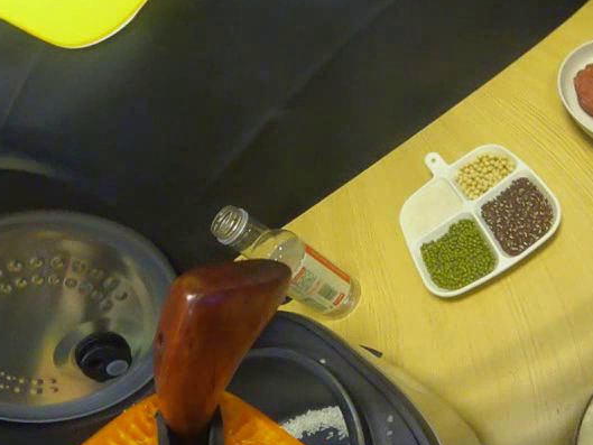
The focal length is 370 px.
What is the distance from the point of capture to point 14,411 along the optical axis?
0.16 meters

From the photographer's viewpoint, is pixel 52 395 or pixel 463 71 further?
pixel 463 71

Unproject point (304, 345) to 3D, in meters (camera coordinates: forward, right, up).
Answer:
(0.205, 0.008, -0.082)

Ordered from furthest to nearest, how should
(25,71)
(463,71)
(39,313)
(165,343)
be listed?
(463,71), (25,71), (39,313), (165,343)

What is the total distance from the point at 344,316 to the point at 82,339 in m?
0.31

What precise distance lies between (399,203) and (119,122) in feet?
1.43

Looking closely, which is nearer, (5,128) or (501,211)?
(501,211)

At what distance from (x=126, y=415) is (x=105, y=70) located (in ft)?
1.76

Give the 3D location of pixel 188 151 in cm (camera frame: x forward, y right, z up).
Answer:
(55.7, -16.9, 13.1)

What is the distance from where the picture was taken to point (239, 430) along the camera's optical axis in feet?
0.32

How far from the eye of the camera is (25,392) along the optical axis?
0.17m

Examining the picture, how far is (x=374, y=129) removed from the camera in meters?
0.60

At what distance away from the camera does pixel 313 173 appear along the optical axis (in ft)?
2.05

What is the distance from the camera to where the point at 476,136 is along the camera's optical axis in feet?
1.45

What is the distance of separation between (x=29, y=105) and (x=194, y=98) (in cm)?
27.6

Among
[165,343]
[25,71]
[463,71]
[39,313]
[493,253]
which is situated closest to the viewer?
[165,343]

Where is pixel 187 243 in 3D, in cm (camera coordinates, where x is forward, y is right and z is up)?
(65.9, -20.3, -4.5)

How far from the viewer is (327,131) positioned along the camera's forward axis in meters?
0.59

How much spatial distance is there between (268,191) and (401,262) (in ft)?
0.98

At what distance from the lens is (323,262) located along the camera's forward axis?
37.8 centimetres

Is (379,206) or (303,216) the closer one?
(379,206)

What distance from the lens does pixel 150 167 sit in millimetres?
554

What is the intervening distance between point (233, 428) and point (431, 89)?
628 mm
